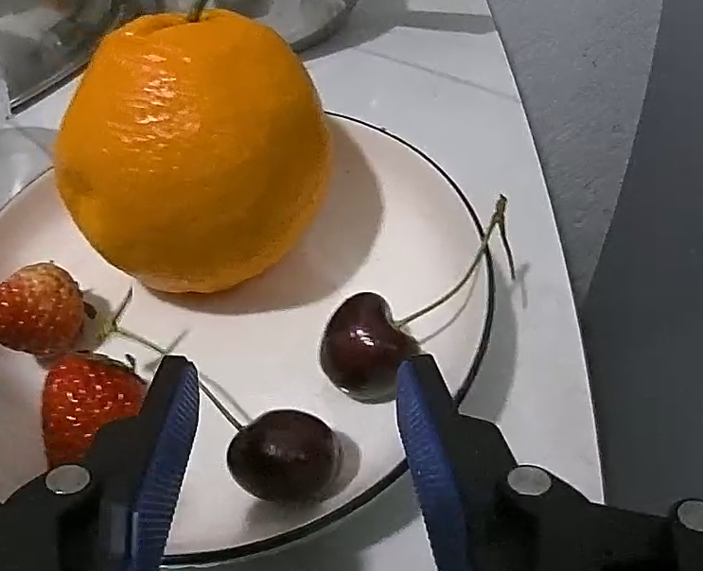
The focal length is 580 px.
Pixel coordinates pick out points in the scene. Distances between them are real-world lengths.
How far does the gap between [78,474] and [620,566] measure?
0.262ft

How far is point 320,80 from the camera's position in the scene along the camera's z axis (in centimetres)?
31.4

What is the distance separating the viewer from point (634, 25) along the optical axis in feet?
1.939

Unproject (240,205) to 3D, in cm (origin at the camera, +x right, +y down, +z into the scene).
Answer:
(-3.0, -2.1, 15.5)

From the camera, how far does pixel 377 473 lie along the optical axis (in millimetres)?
137

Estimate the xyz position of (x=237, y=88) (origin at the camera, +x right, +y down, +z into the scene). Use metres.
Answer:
(-0.031, -0.053, 0.149)

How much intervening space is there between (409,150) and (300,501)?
130 mm

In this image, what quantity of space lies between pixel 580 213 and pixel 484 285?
2.383ft

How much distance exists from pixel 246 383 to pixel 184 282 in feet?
0.120

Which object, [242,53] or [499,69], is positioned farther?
[499,69]

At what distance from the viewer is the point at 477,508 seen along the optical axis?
0.262ft

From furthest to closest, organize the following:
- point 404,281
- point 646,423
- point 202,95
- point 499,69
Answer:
1. point 646,423
2. point 499,69
3. point 404,281
4. point 202,95

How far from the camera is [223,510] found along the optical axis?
0.145m

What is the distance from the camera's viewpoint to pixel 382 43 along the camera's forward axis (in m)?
0.343

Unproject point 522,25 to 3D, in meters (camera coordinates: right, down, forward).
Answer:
(0.207, -0.297, 0.612)

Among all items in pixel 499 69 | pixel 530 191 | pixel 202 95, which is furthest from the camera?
pixel 499 69

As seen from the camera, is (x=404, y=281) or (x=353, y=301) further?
(x=404, y=281)

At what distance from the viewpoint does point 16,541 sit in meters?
0.063

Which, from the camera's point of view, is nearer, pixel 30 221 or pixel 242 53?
pixel 242 53

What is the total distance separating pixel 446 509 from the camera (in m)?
0.086

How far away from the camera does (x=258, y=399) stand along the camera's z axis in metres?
0.173

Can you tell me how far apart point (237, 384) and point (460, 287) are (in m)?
0.074

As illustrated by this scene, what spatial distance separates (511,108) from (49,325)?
24.1 centimetres
